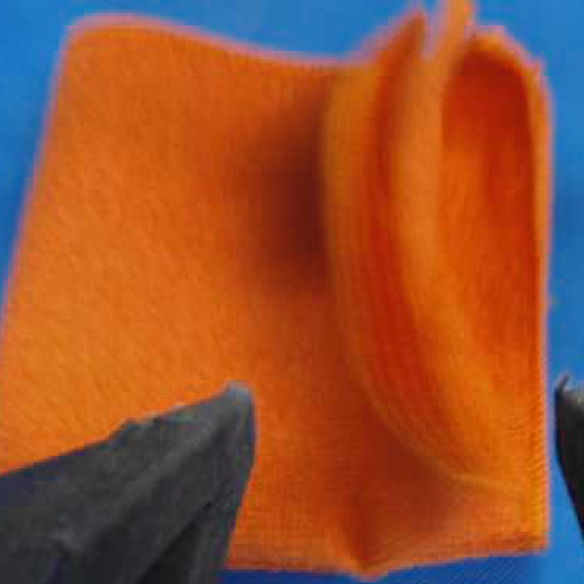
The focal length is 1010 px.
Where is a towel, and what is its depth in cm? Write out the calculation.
Position in the image: (277, 303)
Opposite edges: (8, 284), (546, 289)
Size in the image = √((546 − 8)² + (289 − 284)²) = 538 px
Physical size ≈ 14.4 cm
Depth = focal length × physical size ÷ size in the image = 1010 × 14.4 ÷ 538 = 27.0 cm
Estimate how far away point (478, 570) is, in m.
0.242
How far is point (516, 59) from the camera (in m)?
0.278
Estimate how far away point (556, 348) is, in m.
0.264
